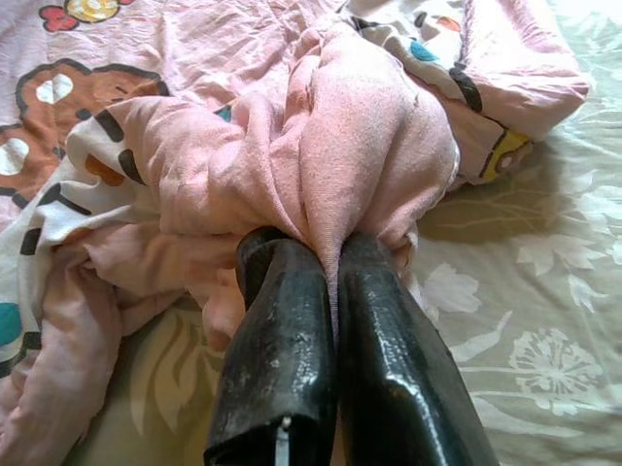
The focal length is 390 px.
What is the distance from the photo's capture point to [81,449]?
0.879 ft

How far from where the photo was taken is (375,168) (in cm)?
9.1

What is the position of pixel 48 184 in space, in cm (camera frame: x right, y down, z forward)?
(-17.0, -2.9, 25.4)

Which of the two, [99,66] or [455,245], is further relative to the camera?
[99,66]

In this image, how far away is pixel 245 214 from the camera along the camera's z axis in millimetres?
102

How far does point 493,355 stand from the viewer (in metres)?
0.282

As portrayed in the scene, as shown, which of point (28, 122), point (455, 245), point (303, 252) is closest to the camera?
point (303, 252)

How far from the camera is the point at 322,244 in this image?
79mm

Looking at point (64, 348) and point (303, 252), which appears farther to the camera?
point (64, 348)

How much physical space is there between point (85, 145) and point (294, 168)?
0.722 ft

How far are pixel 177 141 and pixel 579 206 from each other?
34.2 cm

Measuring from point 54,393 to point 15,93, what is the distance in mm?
338

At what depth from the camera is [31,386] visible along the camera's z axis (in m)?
0.236

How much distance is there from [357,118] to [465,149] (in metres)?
0.243

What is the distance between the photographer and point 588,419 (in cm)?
25.9

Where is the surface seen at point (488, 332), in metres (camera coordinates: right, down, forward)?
(0.136, 0.078, 0.290)

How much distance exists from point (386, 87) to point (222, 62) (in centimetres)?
37.6

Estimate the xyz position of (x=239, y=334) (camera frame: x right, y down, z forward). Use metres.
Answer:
(-0.011, 0.017, 0.062)

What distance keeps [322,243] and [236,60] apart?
40.2 centimetres

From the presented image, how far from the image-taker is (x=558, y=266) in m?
0.312

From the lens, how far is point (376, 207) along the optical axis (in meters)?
0.099

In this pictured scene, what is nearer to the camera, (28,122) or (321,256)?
(321,256)

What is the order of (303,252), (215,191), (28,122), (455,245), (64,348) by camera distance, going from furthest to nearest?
(28,122) → (455,245) → (64,348) → (215,191) → (303,252)
